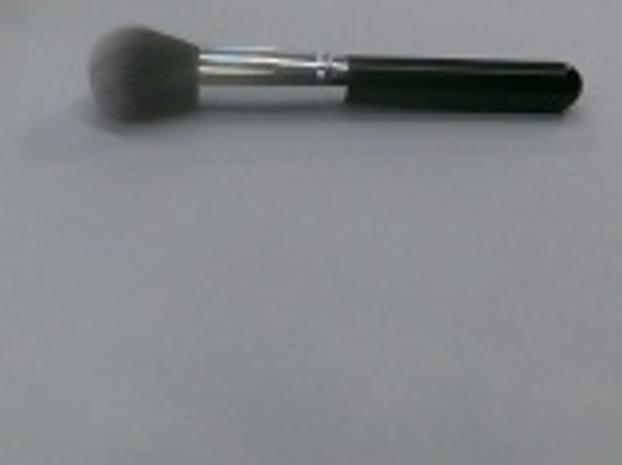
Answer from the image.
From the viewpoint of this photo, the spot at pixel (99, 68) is 28 cm away.
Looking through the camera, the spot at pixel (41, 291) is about 22 cm away.
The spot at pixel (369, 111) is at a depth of 30 cm.
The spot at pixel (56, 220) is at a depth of 24 cm.
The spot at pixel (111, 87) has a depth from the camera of 28 cm.
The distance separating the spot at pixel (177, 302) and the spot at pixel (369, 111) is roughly 11 cm.
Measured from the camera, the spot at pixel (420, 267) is 24 cm away.
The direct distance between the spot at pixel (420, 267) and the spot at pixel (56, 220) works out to 10 cm.
